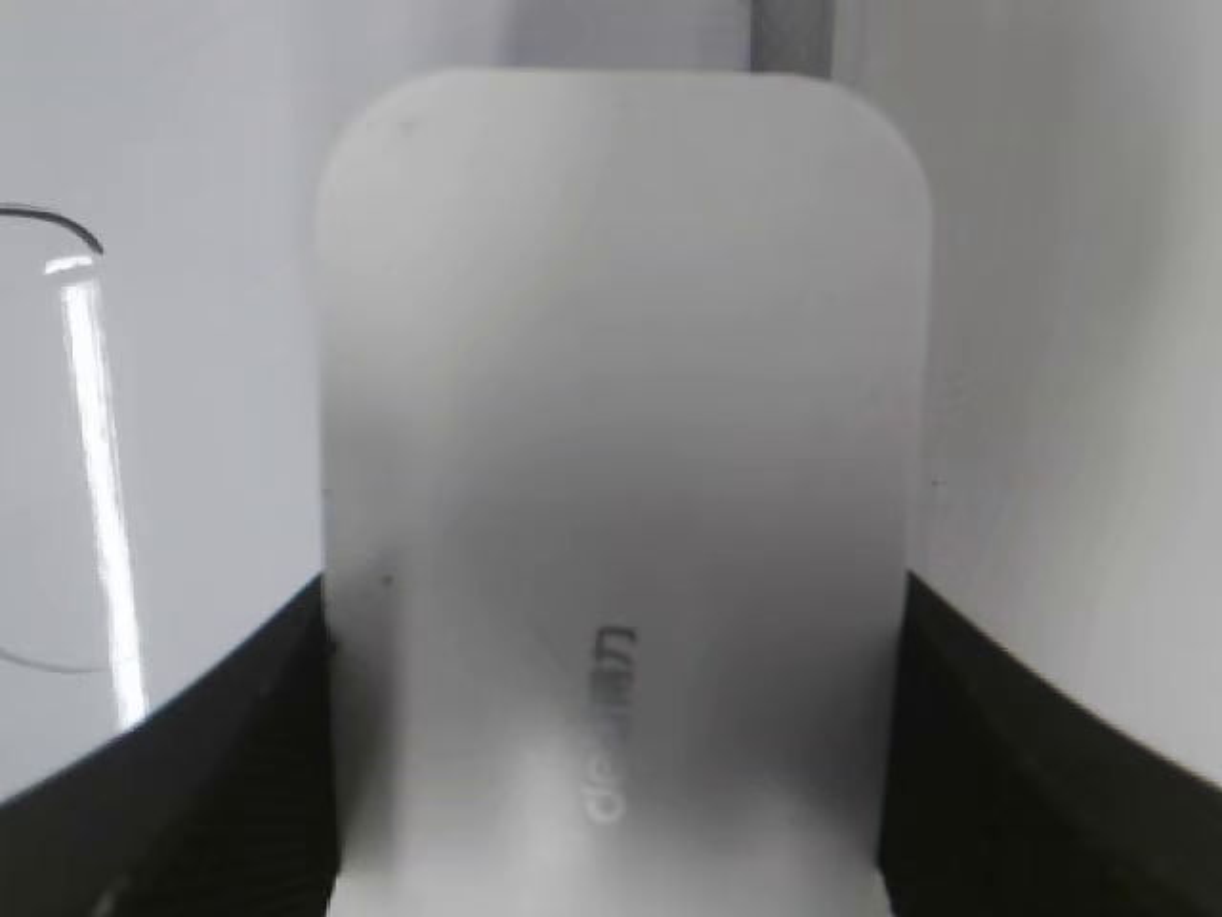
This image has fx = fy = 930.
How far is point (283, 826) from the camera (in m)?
0.085
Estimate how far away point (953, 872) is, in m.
0.086
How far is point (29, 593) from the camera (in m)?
0.195
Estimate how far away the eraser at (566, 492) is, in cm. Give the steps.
Physical size ≈ 6.0 cm
Edge pixels: (327, 492), (907, 492)
Size in the image = 907 - 327 = 580 px
Distance from the camera = focal length · physical size / size in the image = 930 · 6.0 / 580 = 9.6 cm
